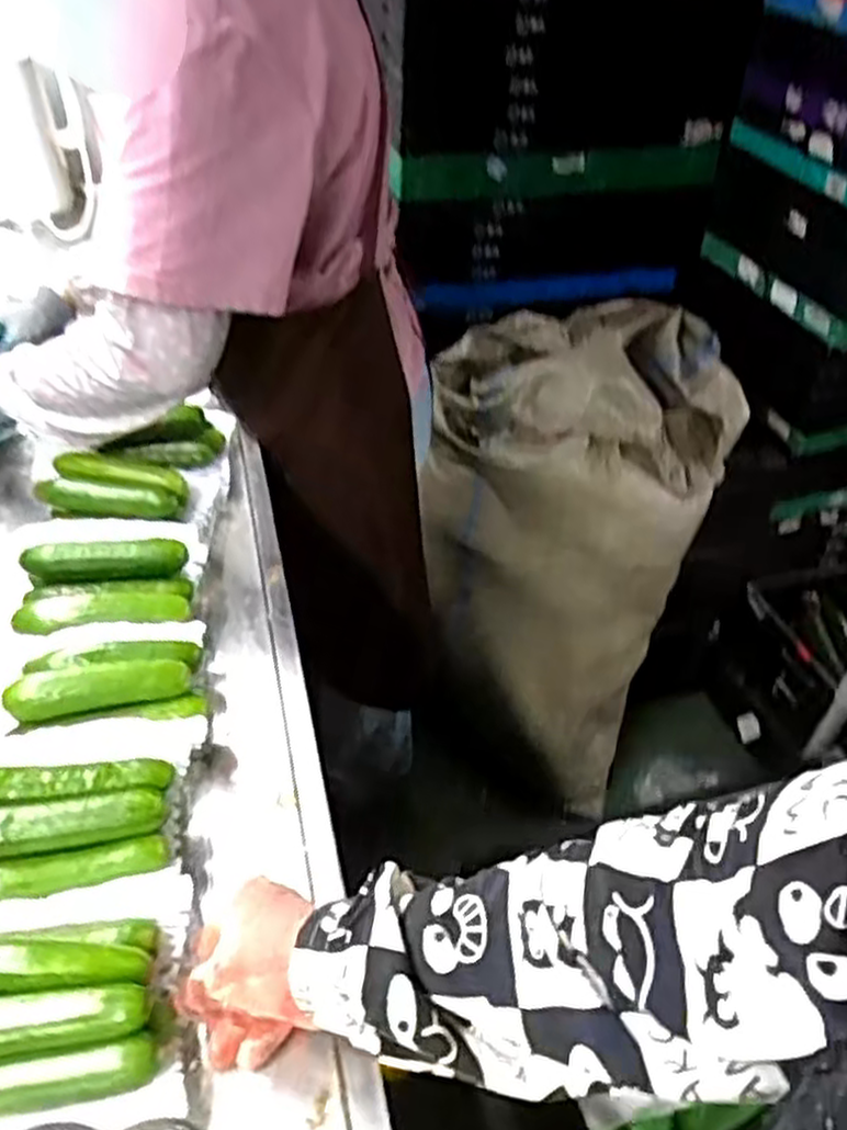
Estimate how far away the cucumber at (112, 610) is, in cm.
70.6
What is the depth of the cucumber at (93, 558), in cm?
72.6
